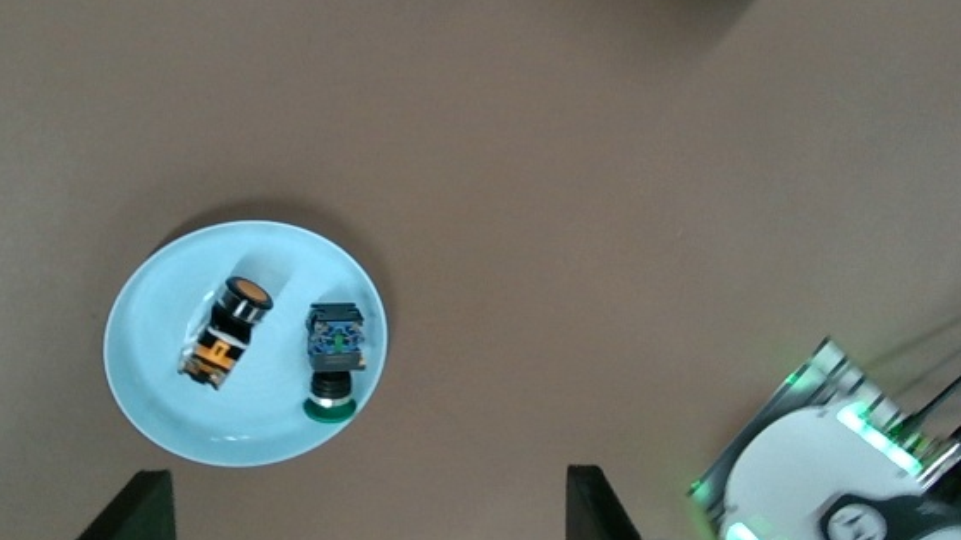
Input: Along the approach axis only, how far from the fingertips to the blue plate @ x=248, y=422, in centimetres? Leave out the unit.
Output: 30.9
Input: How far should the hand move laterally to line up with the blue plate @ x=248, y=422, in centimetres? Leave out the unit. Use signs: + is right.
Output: -11.2
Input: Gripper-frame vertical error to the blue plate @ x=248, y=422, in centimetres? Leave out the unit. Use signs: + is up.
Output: -10.6
